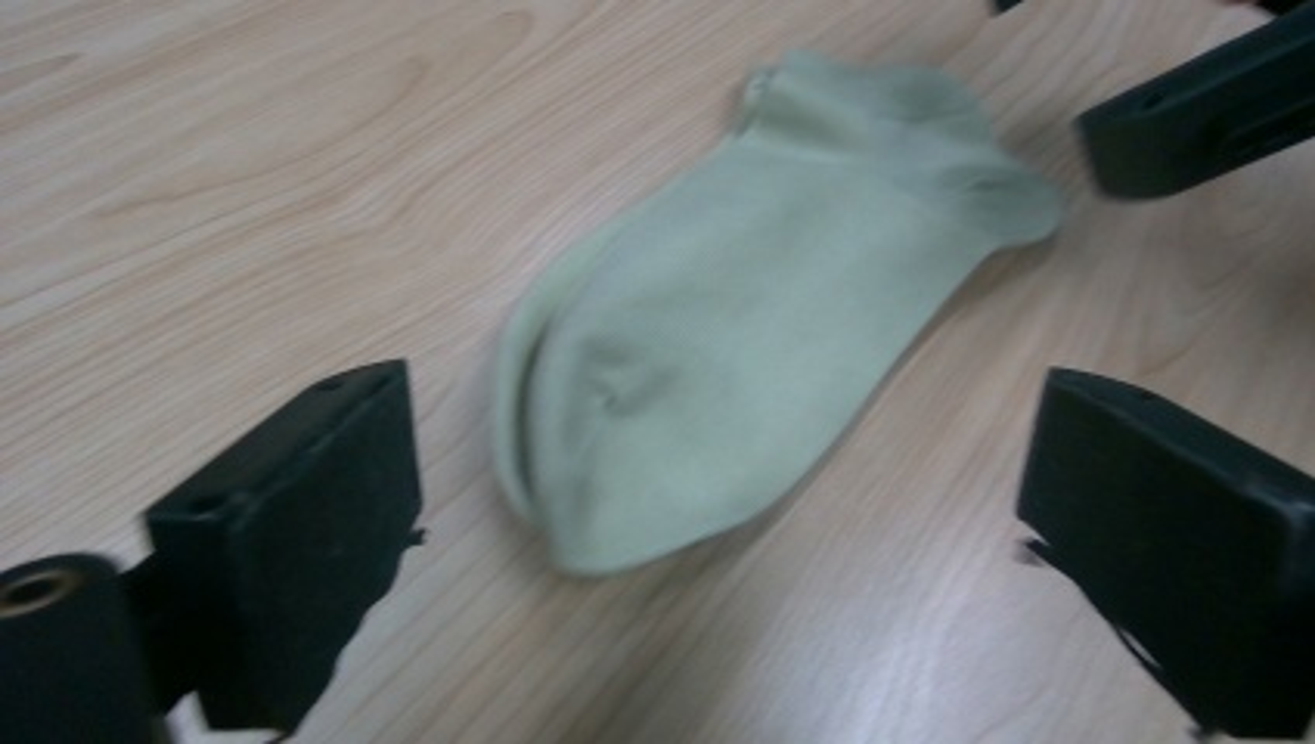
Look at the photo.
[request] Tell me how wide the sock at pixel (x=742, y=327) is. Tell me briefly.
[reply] The sock at pixel (x=742, y=327) measures 3 inches across.
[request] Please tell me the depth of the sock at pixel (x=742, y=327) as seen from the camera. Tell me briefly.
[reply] The sock at pixel (x=742, y=327) is at a depth of 7 inches.
